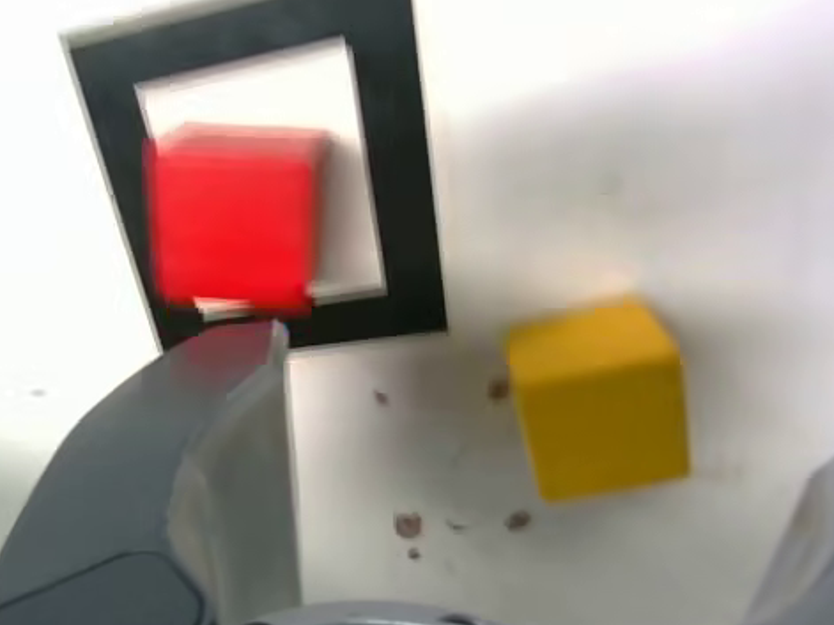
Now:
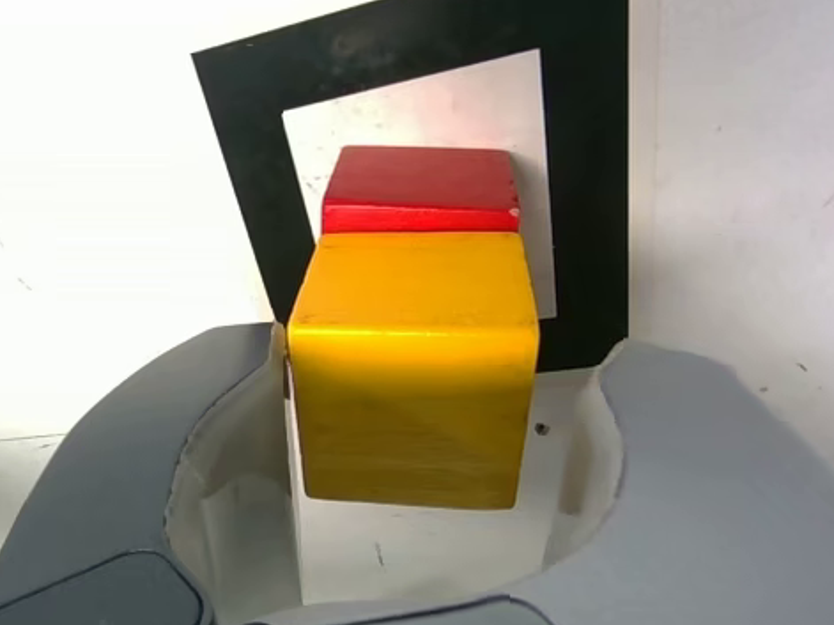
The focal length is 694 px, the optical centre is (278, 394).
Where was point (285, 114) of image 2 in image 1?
[136, 85]
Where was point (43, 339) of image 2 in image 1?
out of view
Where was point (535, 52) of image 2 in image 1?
[340, 37]
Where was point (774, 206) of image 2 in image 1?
[547, 179]
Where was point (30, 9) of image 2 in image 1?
out of view
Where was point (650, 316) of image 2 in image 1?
[460, 280]
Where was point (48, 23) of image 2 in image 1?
out of view
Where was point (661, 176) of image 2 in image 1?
[453, 150]
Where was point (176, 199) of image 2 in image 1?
[47, 165]
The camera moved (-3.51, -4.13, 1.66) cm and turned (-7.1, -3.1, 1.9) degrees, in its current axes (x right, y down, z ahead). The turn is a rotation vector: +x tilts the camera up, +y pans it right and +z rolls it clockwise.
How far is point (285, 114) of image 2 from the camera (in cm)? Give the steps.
Same point in image 1: (136, 85)
Lens distortion: small
Corrected for the turn = (136, 85) rotated by (7.1, 3.1, -1.9) degrees = (155, -16)
Shift in x = 155 - 285 = -130 px
Pixels from centre = 155 - 278 = -123 px
Depth = (focal length * move right - pixels from centre * move ahead) / shift = (694 * (-3.51) - (-123) * 1.66) / (-130) = (-2435.94 - (-204.18)) / (-130) = -2231.76 / (-130) = 17.2 cm
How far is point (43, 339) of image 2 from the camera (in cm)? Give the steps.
Same point in image 1: out of view, so can't triangulate
Depth ≈ 23.1 cm
